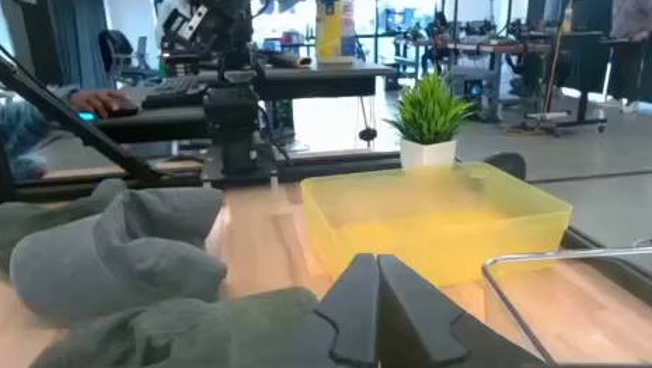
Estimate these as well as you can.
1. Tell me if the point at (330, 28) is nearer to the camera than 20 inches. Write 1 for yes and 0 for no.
0
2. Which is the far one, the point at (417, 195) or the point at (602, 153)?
The point at (602, 153).
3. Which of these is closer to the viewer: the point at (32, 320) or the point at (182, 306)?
The point at (182, 306).
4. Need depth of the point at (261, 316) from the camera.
~13.3 inches.
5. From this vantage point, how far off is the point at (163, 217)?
~18.6 inches.
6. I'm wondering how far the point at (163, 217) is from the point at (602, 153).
~167.1 inches.
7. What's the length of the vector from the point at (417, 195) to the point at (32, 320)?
~17.5 inches.
